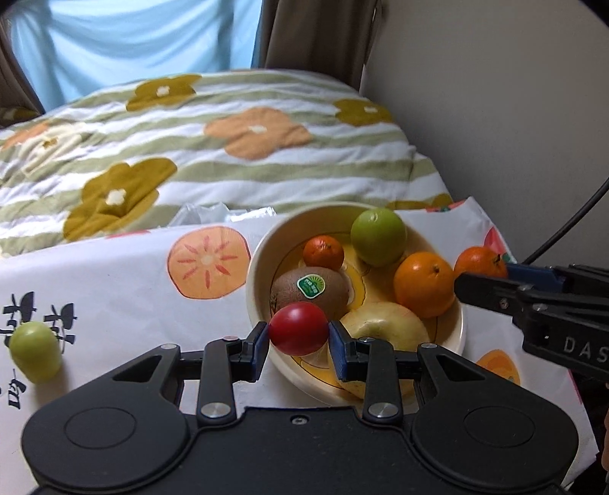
[request] Checking: how far is the spot at pixel column 480, row 76 from my camera right now? Answer in a sentence.
[reply] I'd estimate 23.0in.
[request] Work out how far the spot at pixel column 420, row 255 is from the camera's viewpoint. Tell me briefly.
[reply] Depth: 9.2in.
[request] Please report how much more distance separates the camera from the spot at pixel column 266, row 106 than from the spot at pixel column 131, row 390. Tell me briefly.
[reply] Roughly 28.1in.
[request] The spot at pixel column 177, row 328 — depth? Tell me briefly.
[reply] Somewhere near 8.5in.
[request] closest to cam between the spot at pixel column 525, row 182 and the spot at pixel column 367, row 129? Tell me briefly.
[reply] Closer: the spot at pixel column 525, row 182
[request] How far does the spot at pixel column 131, row 390 sit from the spot at pixel column 266, row 106? Answer in a sentence.
[reply] They're about 34.9in apart.
[request] Find the real distance, not the image one, between the spot at pixel column 420, row 255 and the spot at pixel column 480, row 76. Tell me briefly.
[reply] roughly 31.2in
